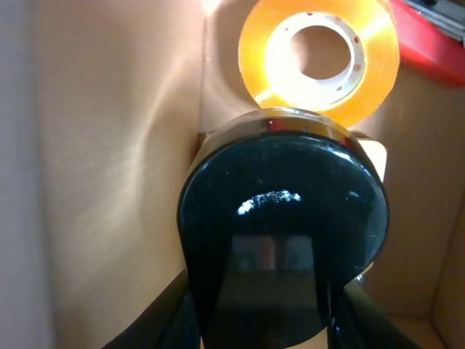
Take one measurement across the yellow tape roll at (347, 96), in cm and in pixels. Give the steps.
Actual size: about 5.5 cm
Opposite edges: (239, 63), (398, 63)
Size in the image = 398 - 239 = 159 px
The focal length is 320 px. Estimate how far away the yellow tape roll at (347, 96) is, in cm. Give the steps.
Depth = focal length * actual size / size in the image = 320 * 5.5 / 159 = 11.1 cm
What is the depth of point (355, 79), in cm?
10.9
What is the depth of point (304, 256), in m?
0.075
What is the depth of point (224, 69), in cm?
13.7
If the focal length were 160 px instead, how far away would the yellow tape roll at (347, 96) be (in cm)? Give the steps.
Depth = focal length * actual size / size in the image = 160 * 5.5 / 159 = 5.5 cm
